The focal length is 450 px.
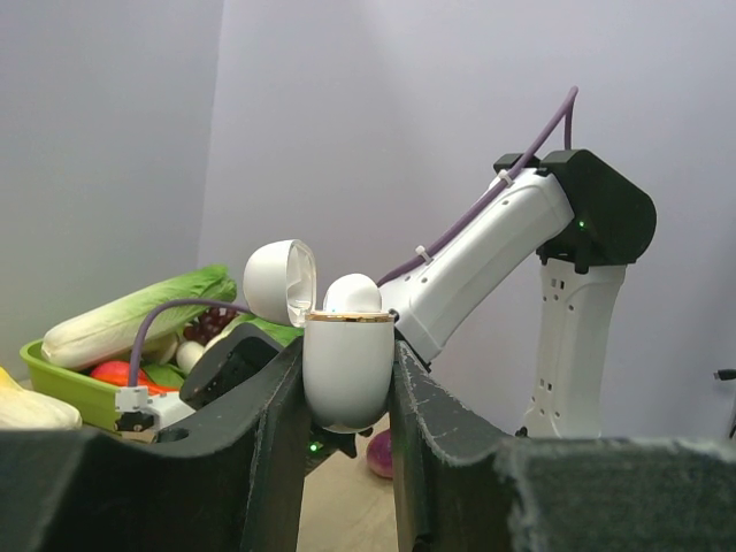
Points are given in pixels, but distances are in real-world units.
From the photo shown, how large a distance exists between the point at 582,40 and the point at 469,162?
24.8 centimetres

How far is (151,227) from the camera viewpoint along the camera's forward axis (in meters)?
0.861

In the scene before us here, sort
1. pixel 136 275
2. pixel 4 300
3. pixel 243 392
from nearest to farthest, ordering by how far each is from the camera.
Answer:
pixel 243 392
pixel 4 300
pixel 136 275

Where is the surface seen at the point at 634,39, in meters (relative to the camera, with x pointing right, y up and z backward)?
(0.390, 0.362, -0.668)

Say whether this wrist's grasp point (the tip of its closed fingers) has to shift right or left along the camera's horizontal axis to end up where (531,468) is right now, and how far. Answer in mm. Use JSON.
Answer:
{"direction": "right", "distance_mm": 19}

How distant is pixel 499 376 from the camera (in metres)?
0.785

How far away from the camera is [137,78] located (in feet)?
2.540

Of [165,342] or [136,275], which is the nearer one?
[165,342]

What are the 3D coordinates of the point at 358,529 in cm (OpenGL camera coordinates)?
(-1.9, -28.2, -50.3)

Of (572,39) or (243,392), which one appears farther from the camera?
(572,39)

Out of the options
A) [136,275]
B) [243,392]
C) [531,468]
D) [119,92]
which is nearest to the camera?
[531,468]

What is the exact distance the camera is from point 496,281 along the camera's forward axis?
36.3cm

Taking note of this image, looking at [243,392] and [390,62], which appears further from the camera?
[390,62]

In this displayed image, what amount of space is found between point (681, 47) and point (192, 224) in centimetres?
92.4

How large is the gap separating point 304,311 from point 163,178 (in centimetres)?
86.6

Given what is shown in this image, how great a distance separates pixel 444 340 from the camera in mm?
351

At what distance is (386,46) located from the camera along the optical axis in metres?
0.807

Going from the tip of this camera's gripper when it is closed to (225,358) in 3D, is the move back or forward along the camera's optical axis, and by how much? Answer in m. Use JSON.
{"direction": "forward", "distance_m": 0.146}

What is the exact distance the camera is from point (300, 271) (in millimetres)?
125

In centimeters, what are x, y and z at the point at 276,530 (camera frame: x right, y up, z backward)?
(-1.9, -4.8, -8.5)

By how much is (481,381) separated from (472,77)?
0.526m

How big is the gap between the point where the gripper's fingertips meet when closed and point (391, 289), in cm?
21.8

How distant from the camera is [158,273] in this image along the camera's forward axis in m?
0.898

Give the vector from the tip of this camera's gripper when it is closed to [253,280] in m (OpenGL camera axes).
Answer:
(-0.022, 0.024, 0.038)

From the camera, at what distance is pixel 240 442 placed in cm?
6.9

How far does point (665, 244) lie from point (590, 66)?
0.299 meters

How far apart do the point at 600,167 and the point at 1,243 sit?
2.499ft
